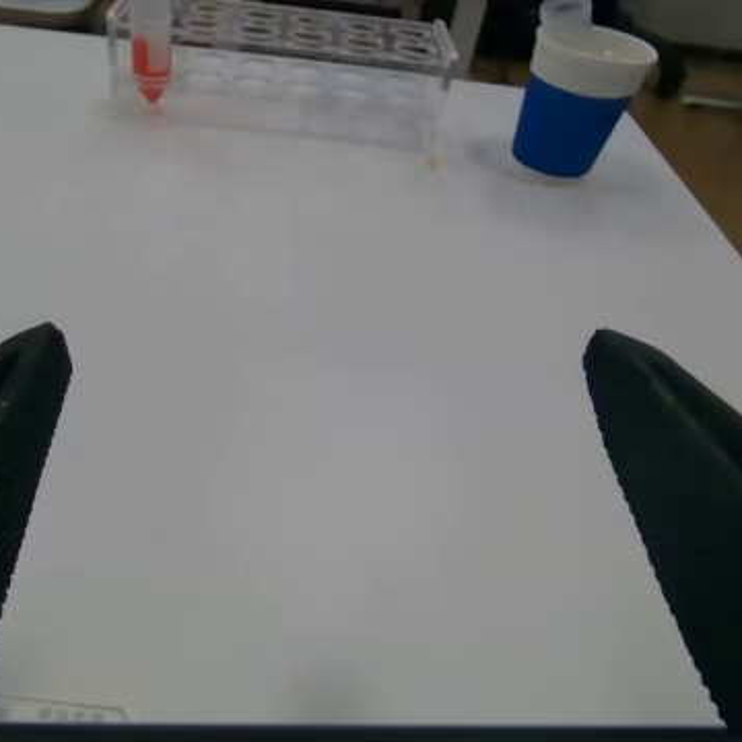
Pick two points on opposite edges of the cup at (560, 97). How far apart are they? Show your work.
Actual span: about 6.3 cm
Edge pixels: (526, 90), (621, 111)
Span in pixels = sqrt((621 - 526)^2 + (111 - 90)^2) = 97 px
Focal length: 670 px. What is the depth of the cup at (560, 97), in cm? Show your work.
Depth = focal length * actual span / span in pixels = 670 * 6.3 / 97 = 43.5 cm
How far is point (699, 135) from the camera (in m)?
2.507
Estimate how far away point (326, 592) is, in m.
0.246
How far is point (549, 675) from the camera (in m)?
0.231
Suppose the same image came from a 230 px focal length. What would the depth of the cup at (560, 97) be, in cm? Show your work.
Depth = focal length * actual span / span in pixels = 230 * 6.3 / 97 = 14.9 cm
